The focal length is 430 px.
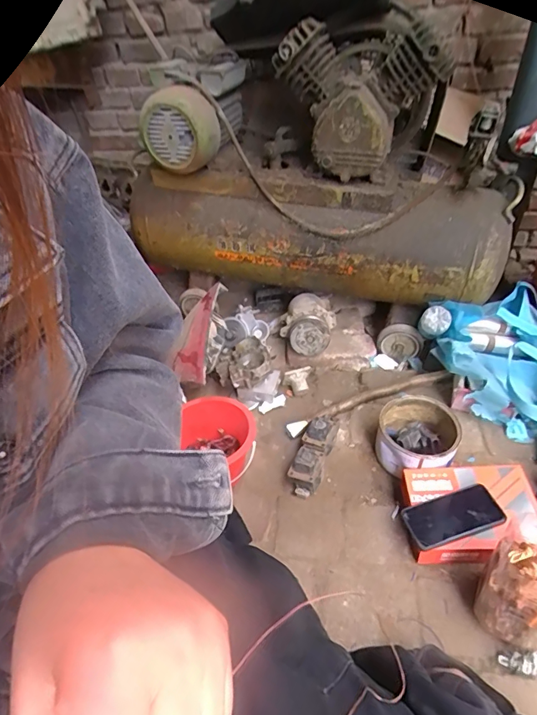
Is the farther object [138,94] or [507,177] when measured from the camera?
[138,94]

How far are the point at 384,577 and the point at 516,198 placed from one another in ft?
2.559

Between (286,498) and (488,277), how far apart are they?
62.4 cm

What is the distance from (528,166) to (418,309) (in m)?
0.357

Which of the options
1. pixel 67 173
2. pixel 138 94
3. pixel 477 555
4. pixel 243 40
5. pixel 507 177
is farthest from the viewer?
pixel 138 94

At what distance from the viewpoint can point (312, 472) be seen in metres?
0.813

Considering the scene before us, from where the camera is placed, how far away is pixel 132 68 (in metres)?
1.257

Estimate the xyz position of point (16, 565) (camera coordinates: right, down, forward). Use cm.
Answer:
(-11.5, 9.5, 19.8)

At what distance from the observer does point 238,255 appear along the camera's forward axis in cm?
104.8

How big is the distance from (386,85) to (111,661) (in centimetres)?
88.9

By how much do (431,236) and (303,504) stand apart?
605 mm

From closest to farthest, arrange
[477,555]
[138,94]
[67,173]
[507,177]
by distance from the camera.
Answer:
[67,173]
[477,555]
[507,177]
[138,94]

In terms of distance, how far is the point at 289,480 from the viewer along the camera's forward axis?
2.785 ft

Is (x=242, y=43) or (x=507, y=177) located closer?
(x=507, y=177)

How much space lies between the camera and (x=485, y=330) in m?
1.025

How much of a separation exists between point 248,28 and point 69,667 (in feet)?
3.806

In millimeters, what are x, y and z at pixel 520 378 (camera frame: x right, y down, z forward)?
(563, 48, 965)

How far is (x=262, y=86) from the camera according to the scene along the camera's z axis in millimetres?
1048

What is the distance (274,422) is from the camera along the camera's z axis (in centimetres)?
97.3

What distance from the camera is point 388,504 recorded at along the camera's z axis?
2.643ft

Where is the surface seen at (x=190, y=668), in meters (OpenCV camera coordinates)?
(-0.027, 0.108, 0.149)

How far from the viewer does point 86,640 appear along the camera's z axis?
0.141m
